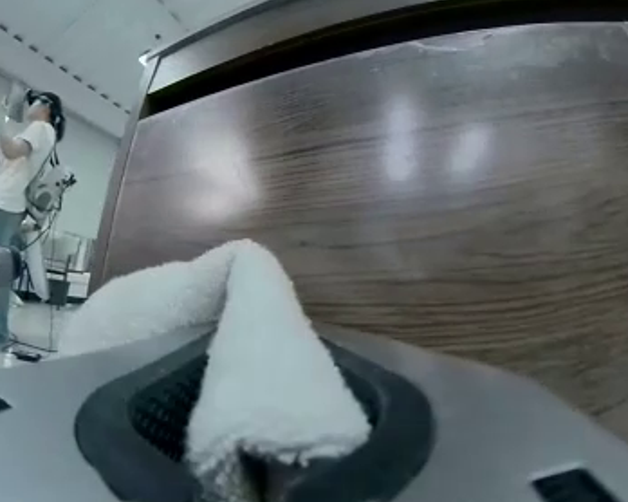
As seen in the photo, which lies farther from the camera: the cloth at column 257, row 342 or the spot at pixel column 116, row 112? The spot at pixel column 116, row 112.
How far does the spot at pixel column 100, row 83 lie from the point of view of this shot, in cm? ~256.3 centimetres.
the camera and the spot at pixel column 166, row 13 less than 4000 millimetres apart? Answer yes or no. Yes.
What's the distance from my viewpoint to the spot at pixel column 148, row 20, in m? ~1.771 metres.
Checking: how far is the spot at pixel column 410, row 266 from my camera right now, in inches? ~5.2 inches.
